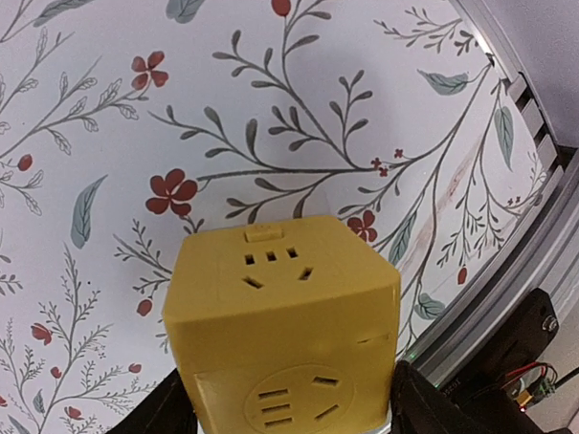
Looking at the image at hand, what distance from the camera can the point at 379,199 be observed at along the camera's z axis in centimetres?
13.3

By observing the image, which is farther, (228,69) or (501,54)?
(501,54)

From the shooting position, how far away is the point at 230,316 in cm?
6.9

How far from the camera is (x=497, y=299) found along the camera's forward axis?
184 mm

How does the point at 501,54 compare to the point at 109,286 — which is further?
the point at 501,54

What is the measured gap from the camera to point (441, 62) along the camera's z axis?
122 mm

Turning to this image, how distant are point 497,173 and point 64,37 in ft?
0.67

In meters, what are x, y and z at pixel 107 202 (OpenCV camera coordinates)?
(-0.069, -0.005, 0.110)

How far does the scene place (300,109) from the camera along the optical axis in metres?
0.12

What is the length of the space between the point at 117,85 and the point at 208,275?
0.249ft

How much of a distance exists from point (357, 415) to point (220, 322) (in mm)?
51

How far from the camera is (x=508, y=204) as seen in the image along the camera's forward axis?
15.1 centimetres

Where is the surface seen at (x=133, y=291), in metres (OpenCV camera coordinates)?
(-0.064, 0.031, 0.122)

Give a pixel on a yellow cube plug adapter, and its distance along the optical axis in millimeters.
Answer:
(281, 335), 72 millimeters

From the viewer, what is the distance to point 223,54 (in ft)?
0.34

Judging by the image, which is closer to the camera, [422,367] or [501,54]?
[501,54]

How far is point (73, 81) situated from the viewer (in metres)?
0.10

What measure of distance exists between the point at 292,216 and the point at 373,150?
4.2 centimetres
